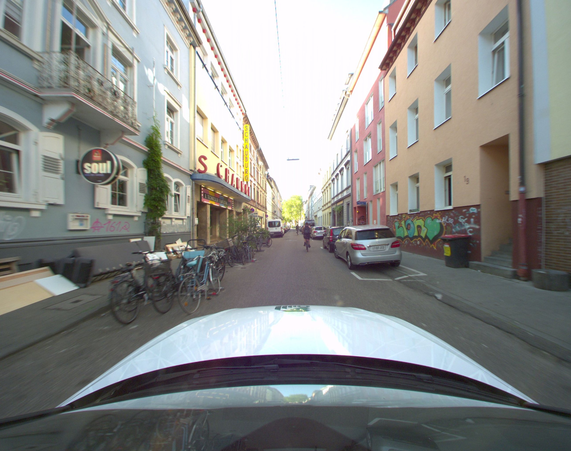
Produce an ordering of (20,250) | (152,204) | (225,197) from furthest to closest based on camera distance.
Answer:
(225,197) → (152,204) → (20,250)

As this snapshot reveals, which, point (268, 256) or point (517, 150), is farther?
point (268, 256)

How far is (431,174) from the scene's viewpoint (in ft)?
29.0

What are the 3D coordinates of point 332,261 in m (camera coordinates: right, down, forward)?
(1.92, 1.60, 9.45)

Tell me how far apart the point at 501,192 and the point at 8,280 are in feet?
40.6

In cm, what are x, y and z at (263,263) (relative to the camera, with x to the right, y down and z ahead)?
(-107, 159, 884)

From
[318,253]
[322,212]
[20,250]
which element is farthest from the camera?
[322,212]

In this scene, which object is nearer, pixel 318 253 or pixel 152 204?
pixel 152 204

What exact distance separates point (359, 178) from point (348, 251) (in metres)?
13.0

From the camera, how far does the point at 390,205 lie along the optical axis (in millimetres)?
12706

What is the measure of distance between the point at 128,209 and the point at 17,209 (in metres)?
3.35

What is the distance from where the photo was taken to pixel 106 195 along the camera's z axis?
6778 millimetres

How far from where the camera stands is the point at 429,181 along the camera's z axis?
897cm

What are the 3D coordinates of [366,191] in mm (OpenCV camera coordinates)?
(6372, -2722, 17689)

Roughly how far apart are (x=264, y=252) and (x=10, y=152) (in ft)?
31.4

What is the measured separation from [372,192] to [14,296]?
16823 mm

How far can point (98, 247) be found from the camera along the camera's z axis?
586 centimetres

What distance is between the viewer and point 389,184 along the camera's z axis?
1276 centimetres

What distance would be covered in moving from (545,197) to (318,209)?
4716 cm

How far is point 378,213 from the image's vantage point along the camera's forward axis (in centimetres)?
1509

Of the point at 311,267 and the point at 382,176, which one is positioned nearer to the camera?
the point at 311,267

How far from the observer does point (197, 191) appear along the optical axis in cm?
1310

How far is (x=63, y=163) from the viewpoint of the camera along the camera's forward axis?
549 cm
